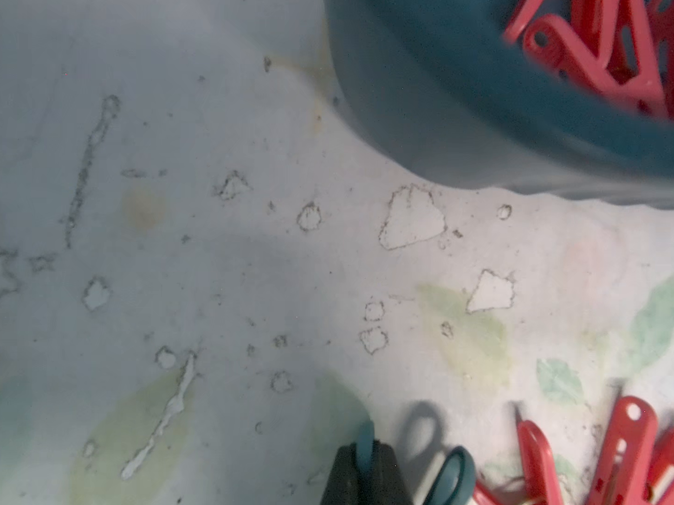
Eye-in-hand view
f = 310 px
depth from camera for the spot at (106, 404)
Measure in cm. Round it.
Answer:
9
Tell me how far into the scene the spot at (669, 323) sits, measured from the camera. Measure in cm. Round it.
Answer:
10
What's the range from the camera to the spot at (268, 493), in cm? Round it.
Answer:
10
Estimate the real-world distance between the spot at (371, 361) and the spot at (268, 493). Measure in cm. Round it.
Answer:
5
